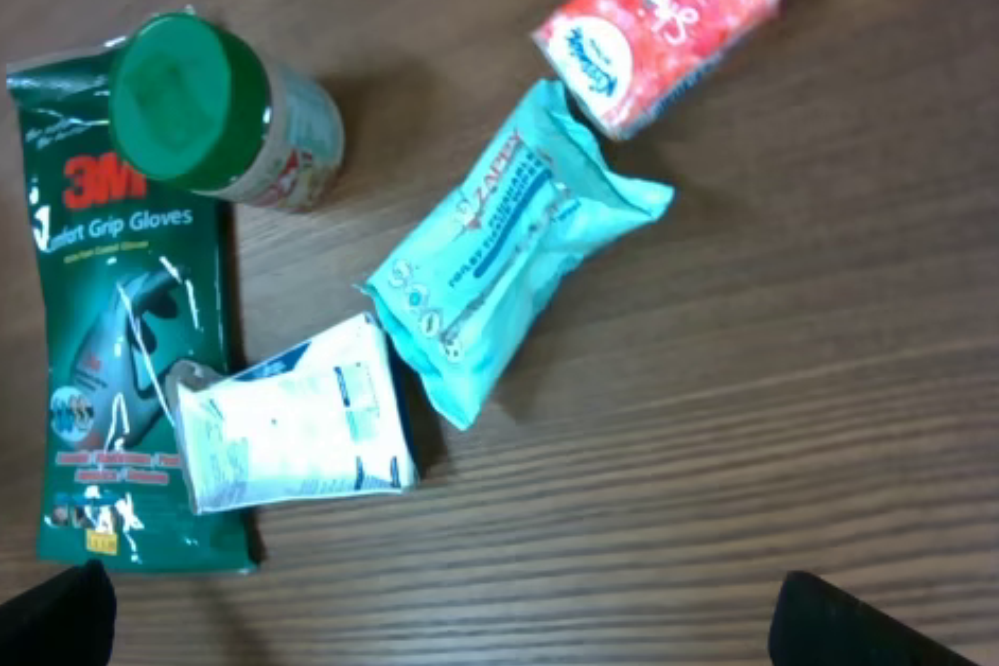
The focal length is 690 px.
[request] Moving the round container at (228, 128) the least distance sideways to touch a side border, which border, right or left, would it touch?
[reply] Left
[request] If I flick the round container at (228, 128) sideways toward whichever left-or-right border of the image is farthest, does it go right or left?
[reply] Right
